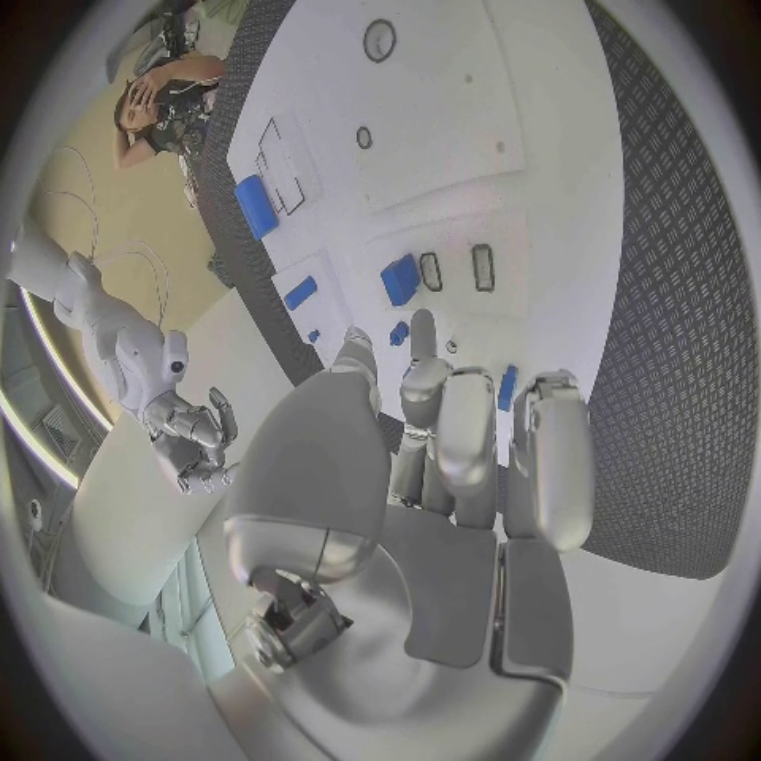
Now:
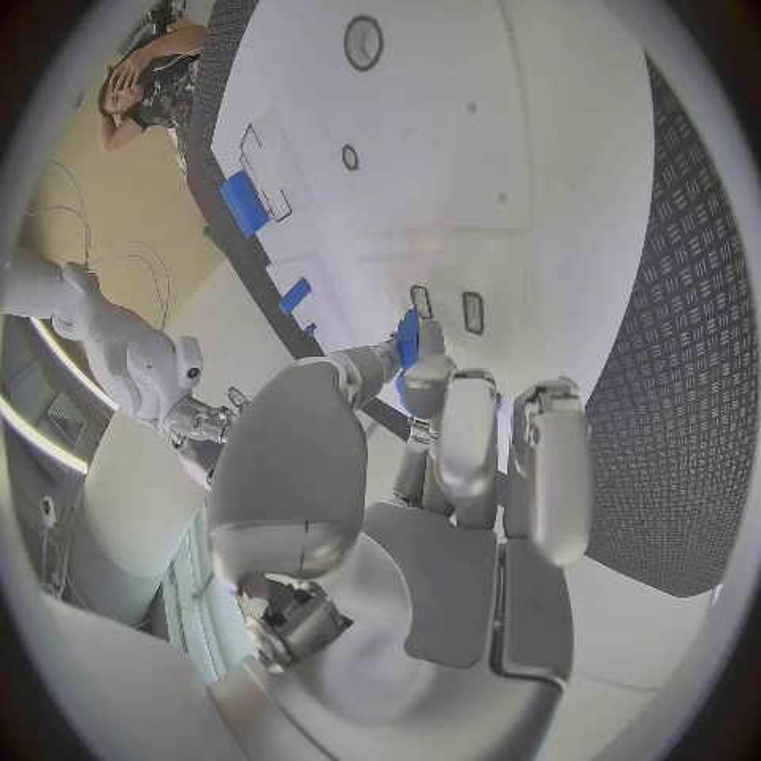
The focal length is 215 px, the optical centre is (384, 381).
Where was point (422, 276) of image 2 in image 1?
[431, 244]
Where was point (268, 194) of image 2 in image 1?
[281, 189]
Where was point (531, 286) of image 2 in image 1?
[535, 229]
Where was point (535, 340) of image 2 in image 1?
[544, 288]
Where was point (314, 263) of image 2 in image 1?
[321, 258]
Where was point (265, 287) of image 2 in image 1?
[267, 302]
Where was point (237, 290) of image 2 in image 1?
[238, 321]
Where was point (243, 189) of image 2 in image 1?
[256, 191]
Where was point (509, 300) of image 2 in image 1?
[516, 248]
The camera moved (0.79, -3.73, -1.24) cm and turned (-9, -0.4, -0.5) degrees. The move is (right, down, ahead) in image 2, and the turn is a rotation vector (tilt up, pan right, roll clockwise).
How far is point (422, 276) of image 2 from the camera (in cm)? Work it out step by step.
Match in image 1: (431, 244)
Lens distortion: too large to triangulate
Estimated depth ≈ 12.5 cm
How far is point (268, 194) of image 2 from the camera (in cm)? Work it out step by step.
Match in image 1: (281, 189)
Lens distortion: too large to triangulate
Estimated depth ≈ 14.1 cm
